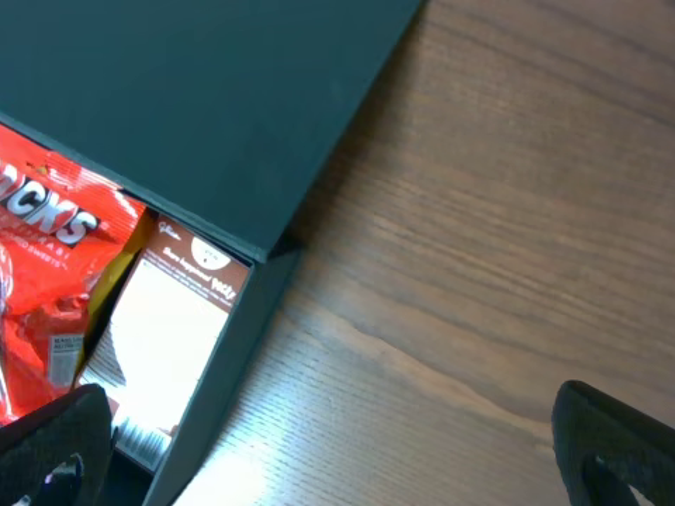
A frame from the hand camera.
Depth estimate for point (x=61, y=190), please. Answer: 9.0 in.
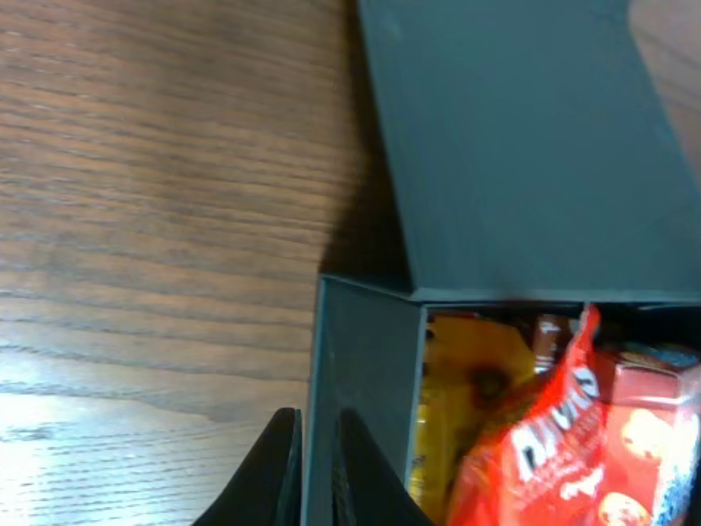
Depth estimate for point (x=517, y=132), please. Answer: 8.6 in.
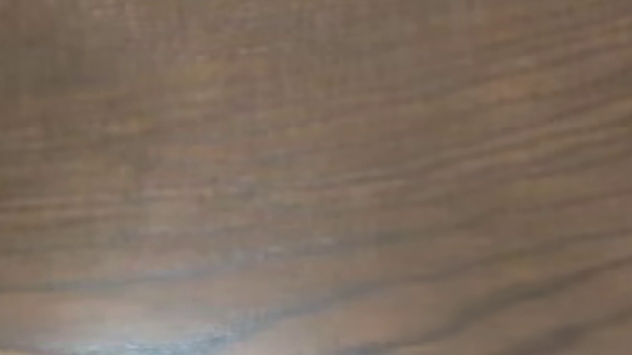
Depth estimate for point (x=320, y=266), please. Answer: 11.6 in.
